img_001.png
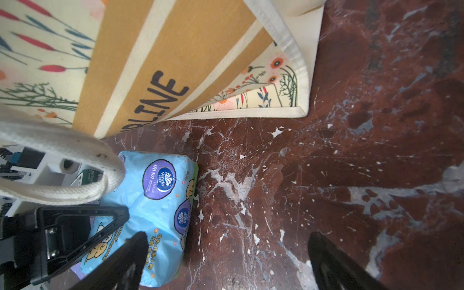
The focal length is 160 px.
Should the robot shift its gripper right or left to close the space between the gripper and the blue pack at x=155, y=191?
Left.
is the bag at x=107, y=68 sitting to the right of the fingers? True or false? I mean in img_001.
False.
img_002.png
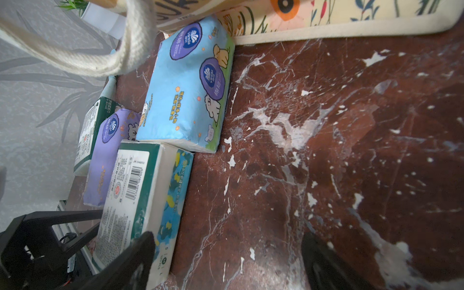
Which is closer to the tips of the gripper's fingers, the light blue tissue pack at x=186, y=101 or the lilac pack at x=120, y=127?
The light blue tissue pack.
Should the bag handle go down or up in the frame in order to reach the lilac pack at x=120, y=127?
Down.
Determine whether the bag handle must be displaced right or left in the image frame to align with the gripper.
Right.
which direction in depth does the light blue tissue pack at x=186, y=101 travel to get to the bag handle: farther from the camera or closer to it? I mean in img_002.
Closer.
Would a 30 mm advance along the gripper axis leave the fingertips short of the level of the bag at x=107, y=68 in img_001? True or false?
True.
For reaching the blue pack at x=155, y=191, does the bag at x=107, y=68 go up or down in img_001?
Down.
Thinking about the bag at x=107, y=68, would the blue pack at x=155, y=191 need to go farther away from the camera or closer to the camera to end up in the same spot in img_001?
Closer.
